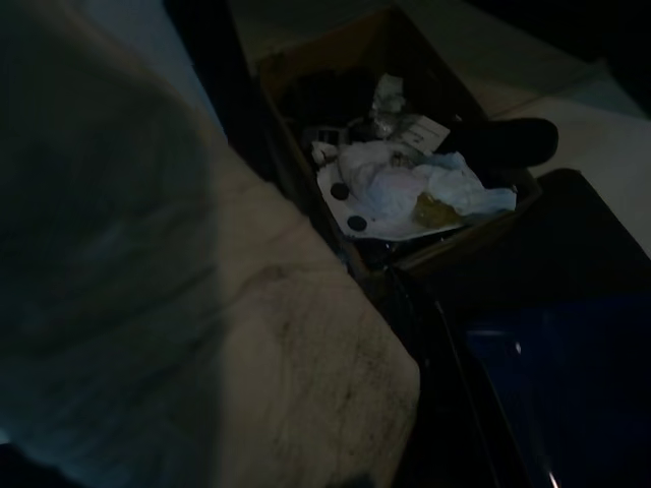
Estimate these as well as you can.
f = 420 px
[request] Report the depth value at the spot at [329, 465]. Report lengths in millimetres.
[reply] Around 61 mm.
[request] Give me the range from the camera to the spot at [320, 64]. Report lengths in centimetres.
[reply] Maybe 82.1 cm.
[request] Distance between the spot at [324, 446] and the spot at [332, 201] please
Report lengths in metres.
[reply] Close to 0.584 m.
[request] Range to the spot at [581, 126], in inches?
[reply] That's 34.6 in.
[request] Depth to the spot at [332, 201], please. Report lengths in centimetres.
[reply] 63.7 cm from the camera.
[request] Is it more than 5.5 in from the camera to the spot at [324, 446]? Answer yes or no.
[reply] no
